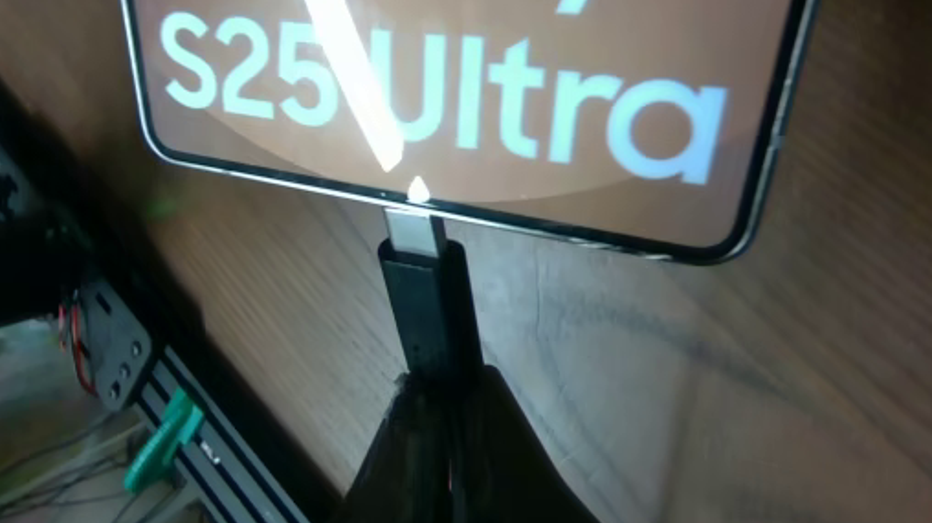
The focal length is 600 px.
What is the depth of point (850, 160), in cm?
19.1
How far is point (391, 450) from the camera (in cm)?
7.1
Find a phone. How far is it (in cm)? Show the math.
Location: (490, 48)
Endpoints: (134, 66), (797, 66)
Size in pixels = 797 − 134 = 663 px
Physical size ≈ 7.9 cm
Depth = focal length × physical size ÷ size in pixels = 600 × 7.9 ÷ 663 = 7.1 cm
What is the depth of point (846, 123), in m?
0.19
